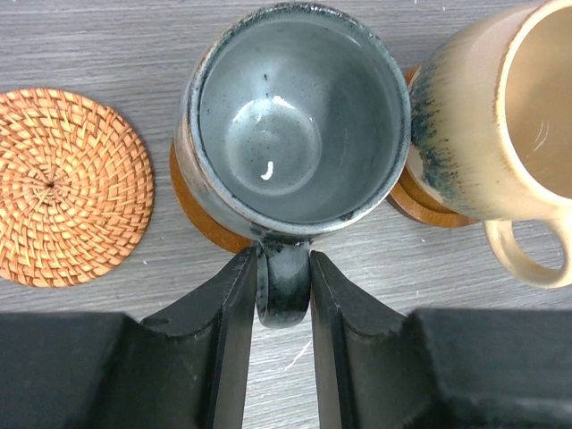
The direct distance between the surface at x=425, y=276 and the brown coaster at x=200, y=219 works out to 154 mm.
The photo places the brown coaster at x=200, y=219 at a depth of 197 mm.
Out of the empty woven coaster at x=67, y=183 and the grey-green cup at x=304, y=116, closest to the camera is the grey-green cup.
